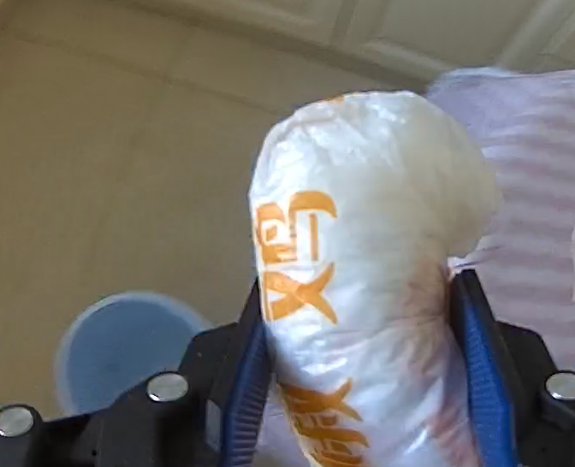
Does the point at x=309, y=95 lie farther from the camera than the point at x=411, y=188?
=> yes
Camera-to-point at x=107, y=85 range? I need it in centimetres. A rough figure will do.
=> Roughly 112 cm from the viewpoint.
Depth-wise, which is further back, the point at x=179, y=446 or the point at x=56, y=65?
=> The point at x=56, y=65 is deeper.
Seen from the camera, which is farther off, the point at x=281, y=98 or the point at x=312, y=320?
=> I'd go with the point at x=281, y=98.
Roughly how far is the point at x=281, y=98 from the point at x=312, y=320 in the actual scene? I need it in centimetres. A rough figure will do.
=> ~111 cm
